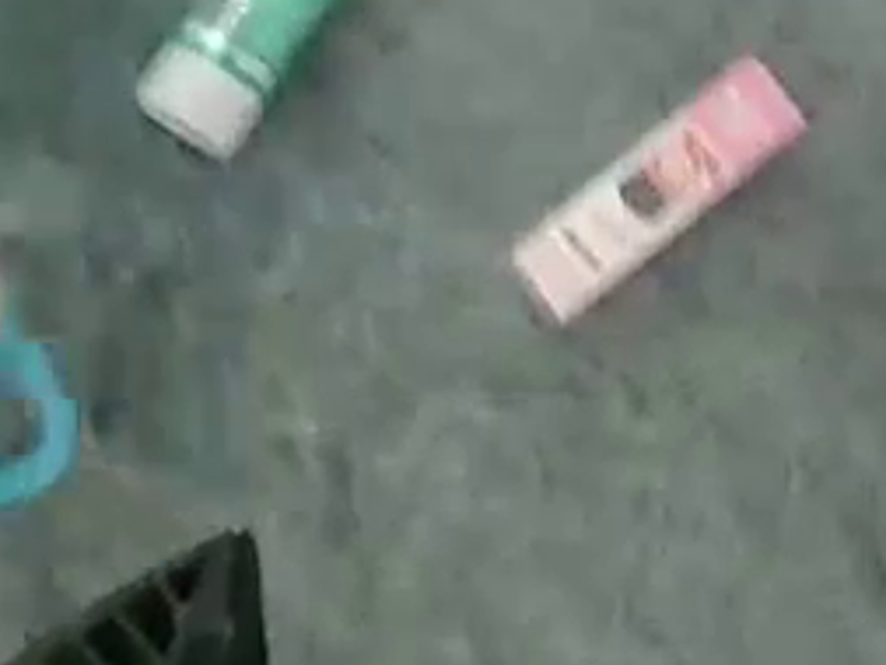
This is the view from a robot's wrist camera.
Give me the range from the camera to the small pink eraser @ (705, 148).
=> 29.9 centimetres
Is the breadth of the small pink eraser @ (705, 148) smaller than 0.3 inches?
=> no
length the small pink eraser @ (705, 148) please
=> 6.2 centimetres
